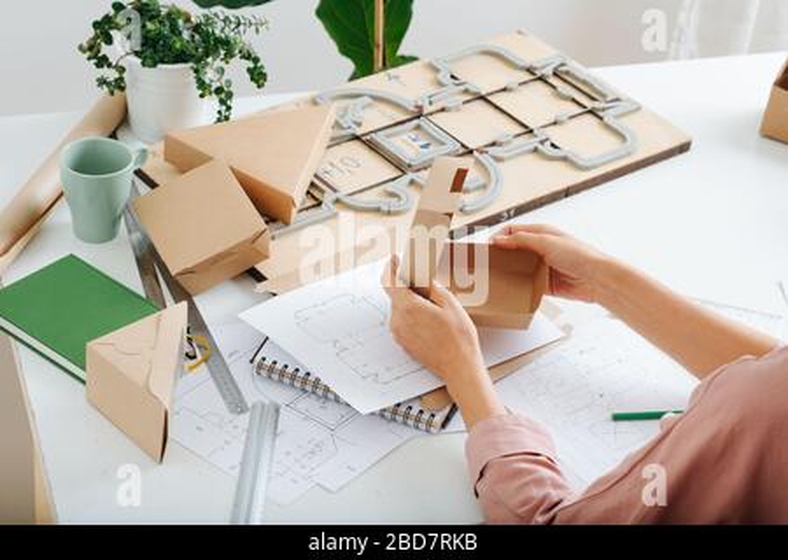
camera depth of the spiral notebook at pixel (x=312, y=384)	1.55 metres
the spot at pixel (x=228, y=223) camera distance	1.66 metres
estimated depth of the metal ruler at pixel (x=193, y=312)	1.63 metres
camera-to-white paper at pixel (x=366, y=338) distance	1.60 metres
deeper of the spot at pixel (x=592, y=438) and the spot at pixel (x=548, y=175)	The spot at pixel (x=548, y=175)
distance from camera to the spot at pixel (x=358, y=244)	1.71 metres
